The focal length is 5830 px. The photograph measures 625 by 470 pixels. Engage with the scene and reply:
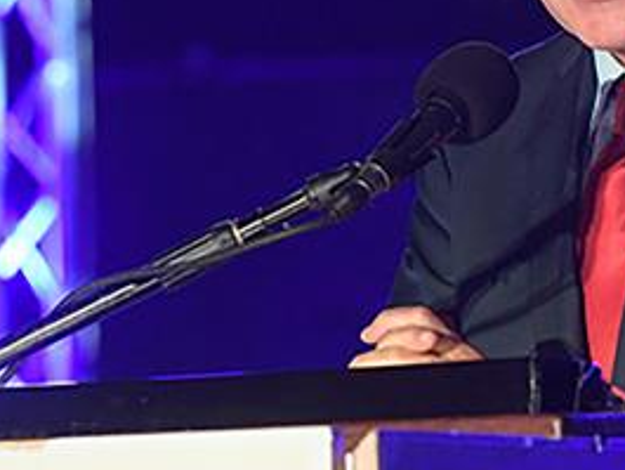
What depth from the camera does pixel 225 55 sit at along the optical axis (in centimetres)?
1318

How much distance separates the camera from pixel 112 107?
1320 centimetres

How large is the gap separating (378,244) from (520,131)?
735 cm

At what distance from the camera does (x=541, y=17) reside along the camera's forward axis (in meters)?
12.3

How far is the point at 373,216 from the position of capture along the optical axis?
495 inches

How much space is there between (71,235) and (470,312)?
7749 mm

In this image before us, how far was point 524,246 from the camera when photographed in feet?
16.8

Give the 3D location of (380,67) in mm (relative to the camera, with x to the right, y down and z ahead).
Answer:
(149, -365, 12707)

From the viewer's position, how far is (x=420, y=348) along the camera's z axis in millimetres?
4108

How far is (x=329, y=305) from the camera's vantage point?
1285 centimetres

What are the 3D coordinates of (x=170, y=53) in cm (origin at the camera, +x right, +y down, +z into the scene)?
(-32, -41, 1322)

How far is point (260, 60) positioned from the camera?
13.1 meters

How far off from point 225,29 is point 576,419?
10.1 m

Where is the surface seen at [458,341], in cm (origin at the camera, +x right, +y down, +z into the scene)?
(10, 8, 413)

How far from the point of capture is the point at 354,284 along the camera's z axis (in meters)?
12.8

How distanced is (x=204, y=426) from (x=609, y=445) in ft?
1.11

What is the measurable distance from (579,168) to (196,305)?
25.7 feet
